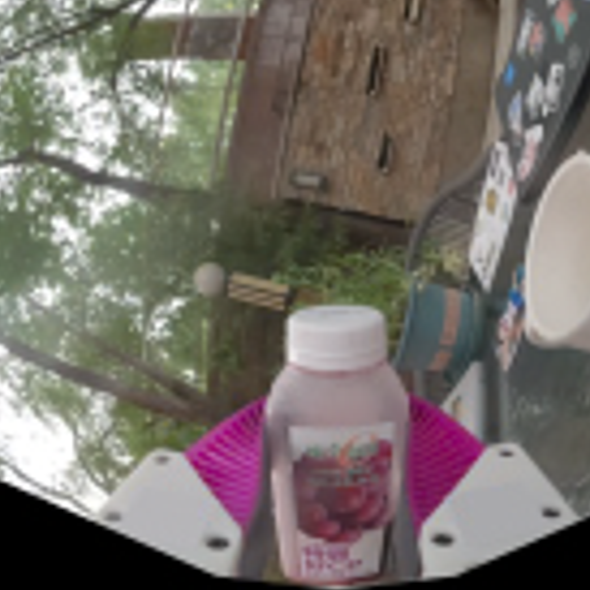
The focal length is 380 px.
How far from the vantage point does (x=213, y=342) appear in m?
3.134

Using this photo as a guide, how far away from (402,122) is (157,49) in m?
2.596

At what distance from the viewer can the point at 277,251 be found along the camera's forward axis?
9.914 ft

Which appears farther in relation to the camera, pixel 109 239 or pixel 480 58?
pixel 109 239

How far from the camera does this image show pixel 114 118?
3214 millimetres

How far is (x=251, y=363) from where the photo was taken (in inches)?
122.36

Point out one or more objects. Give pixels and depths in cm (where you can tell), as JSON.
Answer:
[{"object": "brick wall", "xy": [372, 79], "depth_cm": 276.1}, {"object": "small plastic bottle", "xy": [338, 450]}]

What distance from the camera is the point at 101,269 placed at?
10.585ft

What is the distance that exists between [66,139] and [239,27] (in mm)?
2148

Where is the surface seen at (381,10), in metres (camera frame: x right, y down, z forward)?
(0.689, -2.448, 2.514)

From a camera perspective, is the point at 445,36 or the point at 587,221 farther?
the point at 445,36

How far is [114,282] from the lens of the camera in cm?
322.3

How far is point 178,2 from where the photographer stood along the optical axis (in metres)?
2.854

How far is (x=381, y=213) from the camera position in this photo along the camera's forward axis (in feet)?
10.170

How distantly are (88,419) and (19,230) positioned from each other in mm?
2049

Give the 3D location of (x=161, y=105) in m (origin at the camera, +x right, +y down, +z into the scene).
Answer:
(-1.376, -1.805, 3.211)

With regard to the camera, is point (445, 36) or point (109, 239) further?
point (109, 239)

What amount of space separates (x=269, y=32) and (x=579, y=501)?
12.256 feet
